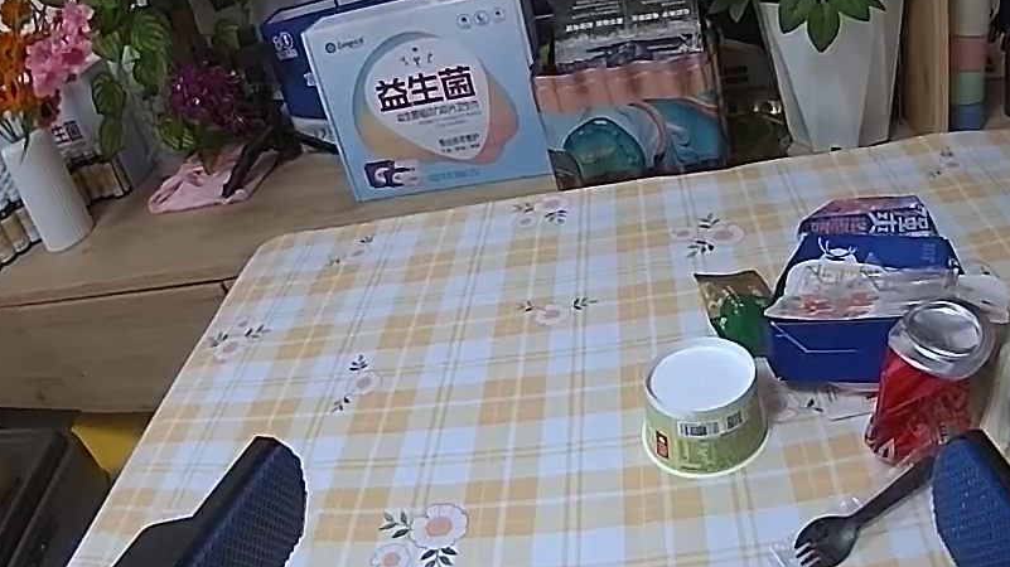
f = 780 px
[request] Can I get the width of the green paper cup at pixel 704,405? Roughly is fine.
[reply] 73 mm
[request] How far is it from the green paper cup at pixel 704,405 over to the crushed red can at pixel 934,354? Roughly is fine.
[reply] 143 mm
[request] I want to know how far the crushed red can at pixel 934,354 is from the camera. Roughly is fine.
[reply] 392 mm
